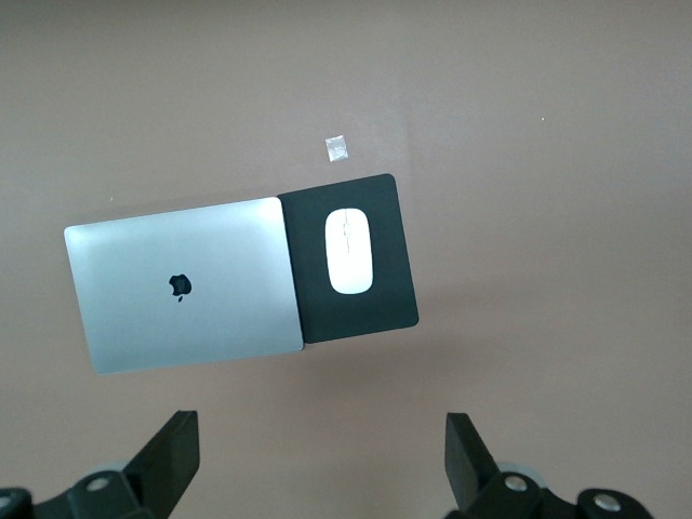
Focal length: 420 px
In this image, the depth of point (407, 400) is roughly 581mm.
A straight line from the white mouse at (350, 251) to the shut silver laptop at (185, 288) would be 227mm long.
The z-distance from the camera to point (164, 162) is 557mm.
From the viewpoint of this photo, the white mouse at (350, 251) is 556mm away.
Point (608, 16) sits 510mm from the camera.
